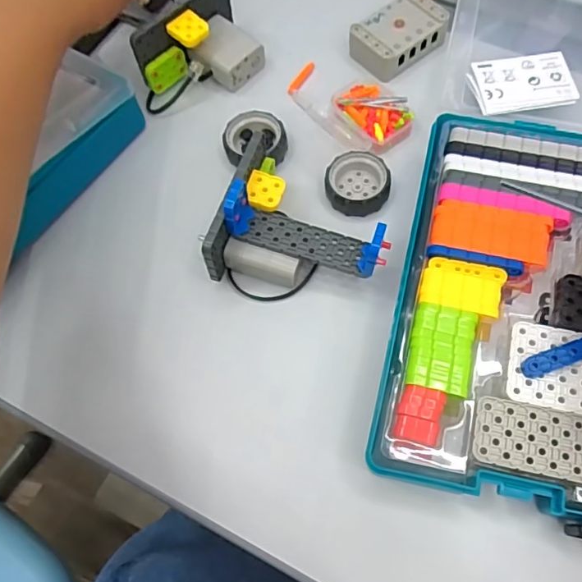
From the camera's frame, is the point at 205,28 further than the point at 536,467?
Yes

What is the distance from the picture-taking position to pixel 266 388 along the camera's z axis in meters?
0.34

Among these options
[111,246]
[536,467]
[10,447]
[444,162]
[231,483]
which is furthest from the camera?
[10,447]

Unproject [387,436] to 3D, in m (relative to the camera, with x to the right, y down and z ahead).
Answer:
(0.054, 0.082, 0.276)

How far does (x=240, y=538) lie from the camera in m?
0.30

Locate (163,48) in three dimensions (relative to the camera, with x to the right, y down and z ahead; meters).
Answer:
(-0.098, -0.188, 0.421)

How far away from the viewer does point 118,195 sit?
0.42 metres

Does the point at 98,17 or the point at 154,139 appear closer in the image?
the point at 98,17

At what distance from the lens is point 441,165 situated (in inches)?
13.74

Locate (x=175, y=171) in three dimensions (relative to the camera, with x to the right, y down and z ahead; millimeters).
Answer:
(-90, -93, 418)

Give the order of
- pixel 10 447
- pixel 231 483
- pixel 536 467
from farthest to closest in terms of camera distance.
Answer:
pixel 10 447 > pixel 231 483 > pixel 536 467

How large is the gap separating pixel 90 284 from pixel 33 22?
0.534 ft

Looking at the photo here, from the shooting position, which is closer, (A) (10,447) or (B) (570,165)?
(B) (570,165)

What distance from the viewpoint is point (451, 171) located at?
1.133 feet

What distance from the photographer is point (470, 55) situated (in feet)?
1.39

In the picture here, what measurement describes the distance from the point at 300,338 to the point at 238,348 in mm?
43

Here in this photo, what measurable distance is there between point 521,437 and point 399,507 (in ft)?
0.28

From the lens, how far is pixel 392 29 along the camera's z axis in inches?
16.82

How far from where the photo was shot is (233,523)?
30.6cm

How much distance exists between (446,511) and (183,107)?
0.37 meters

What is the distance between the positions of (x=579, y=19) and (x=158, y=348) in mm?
465

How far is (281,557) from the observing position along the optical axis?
295 mm

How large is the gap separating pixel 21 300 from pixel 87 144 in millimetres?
122
